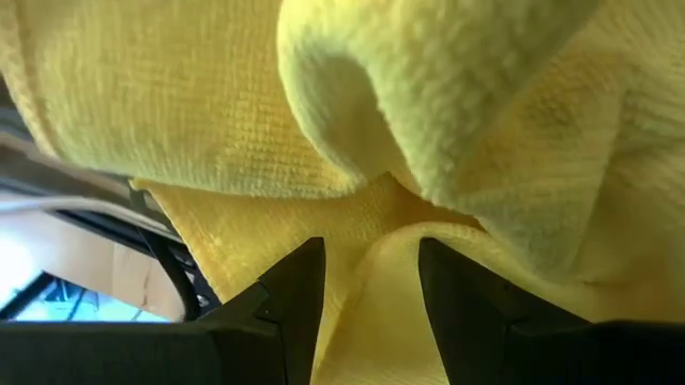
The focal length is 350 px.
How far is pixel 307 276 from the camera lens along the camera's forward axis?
7.9 cm

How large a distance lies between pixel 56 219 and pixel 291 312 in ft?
0.874

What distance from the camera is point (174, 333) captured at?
3.4 centimetres

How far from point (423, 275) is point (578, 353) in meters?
0.056

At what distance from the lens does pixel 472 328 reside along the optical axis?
72 millimetres

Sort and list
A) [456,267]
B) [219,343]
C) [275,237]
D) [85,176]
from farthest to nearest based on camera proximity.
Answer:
[85,176] > [275,237] > [456,267] > [219,343]

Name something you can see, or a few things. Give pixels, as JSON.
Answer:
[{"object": "yellow towel", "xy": [369, 251]}]

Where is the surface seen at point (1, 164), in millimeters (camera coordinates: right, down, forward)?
(-217, -20, 217)

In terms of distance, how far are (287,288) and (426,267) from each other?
0.043 meters

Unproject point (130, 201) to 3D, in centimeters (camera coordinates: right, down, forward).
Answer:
(-13.6, 0.4, 21.8)

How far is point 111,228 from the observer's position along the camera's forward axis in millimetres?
233

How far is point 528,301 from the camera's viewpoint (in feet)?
0.218

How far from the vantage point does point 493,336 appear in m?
0.064

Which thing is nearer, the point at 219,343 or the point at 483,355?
the point at 219,343

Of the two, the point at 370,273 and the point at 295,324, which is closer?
the point at 295,324

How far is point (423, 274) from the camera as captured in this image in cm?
10.0

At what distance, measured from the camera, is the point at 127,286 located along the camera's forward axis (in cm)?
28.0
